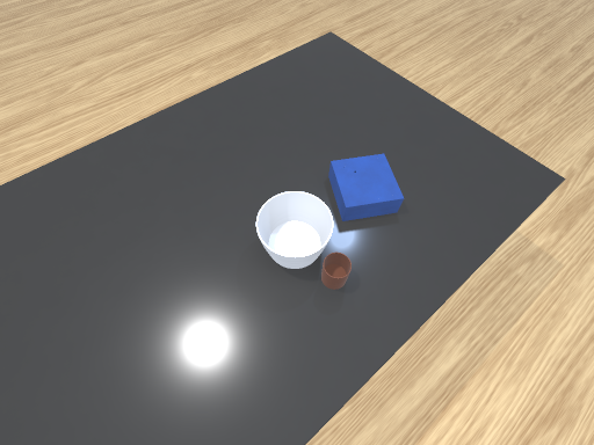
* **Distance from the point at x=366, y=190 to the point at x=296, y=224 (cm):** 17.2
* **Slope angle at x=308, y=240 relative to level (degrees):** 0
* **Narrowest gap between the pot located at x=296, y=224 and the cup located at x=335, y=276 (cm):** 1.3
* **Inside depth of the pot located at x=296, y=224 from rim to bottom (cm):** 8.8
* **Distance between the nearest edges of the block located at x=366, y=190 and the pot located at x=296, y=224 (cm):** 5.3
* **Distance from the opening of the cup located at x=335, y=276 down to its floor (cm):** 5.5
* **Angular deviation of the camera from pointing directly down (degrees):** 31
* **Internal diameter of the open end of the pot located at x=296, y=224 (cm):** 14.4
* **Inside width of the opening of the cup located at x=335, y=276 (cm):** 5.1
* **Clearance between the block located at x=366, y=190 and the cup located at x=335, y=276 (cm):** 11.2
